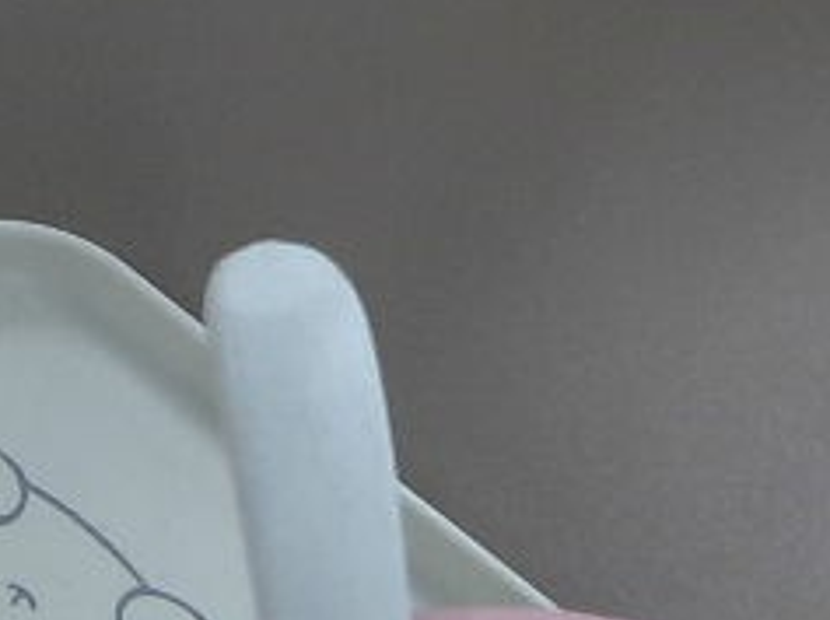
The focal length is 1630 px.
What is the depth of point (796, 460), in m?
0.31
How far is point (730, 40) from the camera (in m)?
0.35
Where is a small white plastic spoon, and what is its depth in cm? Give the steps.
Pixel: (295, 362)
Endpoints: (262, 616), (408, 596)
Size in pixels = √((408 − 262)² + (616 − 596)²) = 147 px
Actual size ≈ 1.8 cm
Depth = focal length × actual size / size in pixels = 1630 × 1.8 / 147 = 20.0 cm
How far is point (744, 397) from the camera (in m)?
0.31
